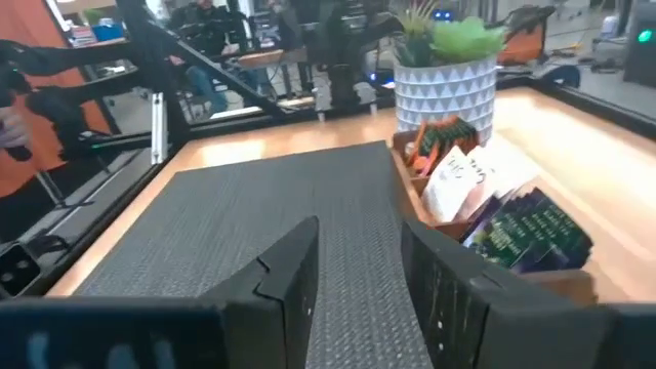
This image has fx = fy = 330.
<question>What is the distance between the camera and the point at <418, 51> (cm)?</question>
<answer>40.8</answer>
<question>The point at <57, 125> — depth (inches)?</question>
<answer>27.3</answer>
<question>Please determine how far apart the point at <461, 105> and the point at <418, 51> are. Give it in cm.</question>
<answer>8.4</answer>
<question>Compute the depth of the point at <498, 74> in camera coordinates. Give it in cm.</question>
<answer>70.3</answer>
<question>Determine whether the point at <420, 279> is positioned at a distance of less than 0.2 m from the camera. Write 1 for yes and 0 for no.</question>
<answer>1</answer>
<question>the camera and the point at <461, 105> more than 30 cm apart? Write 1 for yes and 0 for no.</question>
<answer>1</answer>
